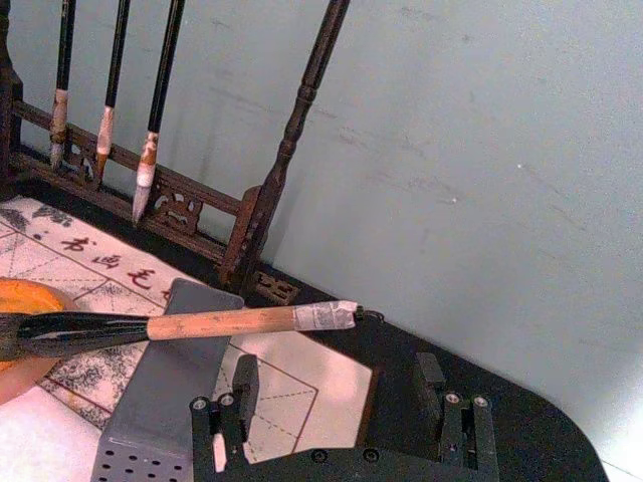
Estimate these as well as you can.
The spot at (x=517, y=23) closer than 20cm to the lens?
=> Nope.
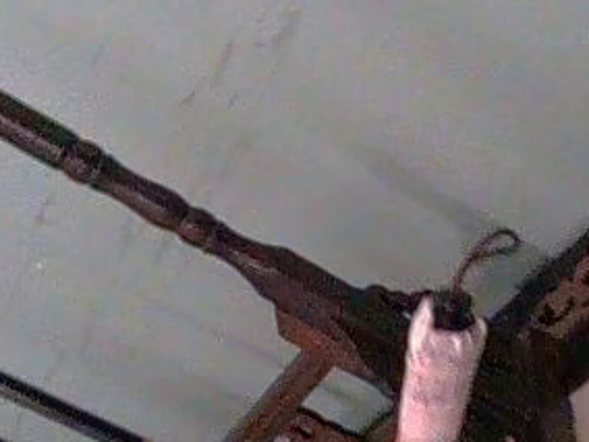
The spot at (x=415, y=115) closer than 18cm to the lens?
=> Nope.
